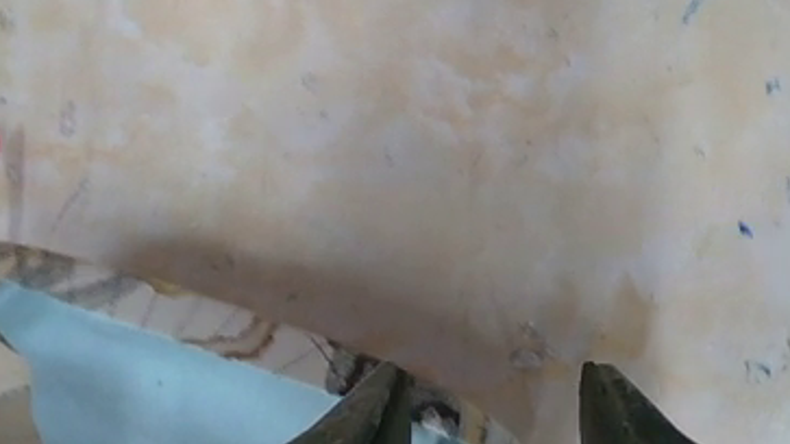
does the light blue cloth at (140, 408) fall within 6 centimeters of gripper tips
Yes or no?
no
